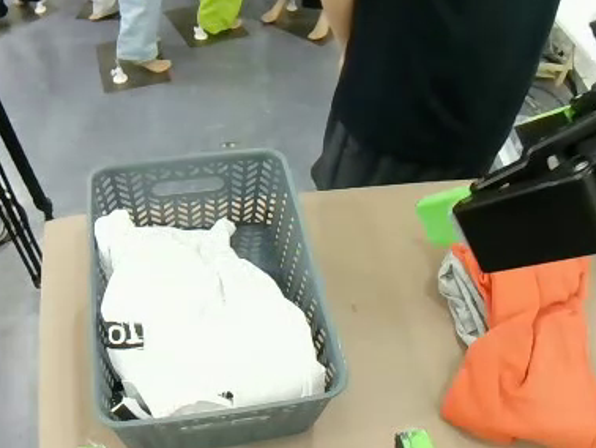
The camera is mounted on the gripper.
### Find the depth of the spot at pixel <149, 44>.
(A) 2.162 meters
(B) 9.036 meters
(C) 4.420 meters
(D) 18.474 meters
A

### Find the depth of the spot at pixel <144, 114>.
(A) 1.219 meters
(B) 2.165 meters
B

### Find the depth of the spot at pixel <251, 368>.
(A) 0.502 meters
(B) 4.010 meters
(C) 1.004 meters
(D) 2.006 meters
A

### Find the depth of the spot at pixel <300, 43>.
(A) 2.583 meters
(B) 1.761 meters
(C) 1.201 meters
(D) 3.787 meters
A

### Find the depth of the spot at pixel <372, 339>.
(A) 2.390 meters
(B) 0.654 meters
(C) 1.250 meters
B

### Find the depth of the spot at pixel <260, 196>.
(A) 0.694 meters
(B) 0.417 meters
(C) 1.156 meters
A

### Let me know the depth of the spot at pixel <254, 166>.
(A) 0.658 meters
(B) 0.367 meters
(C) 0.204 meters
A

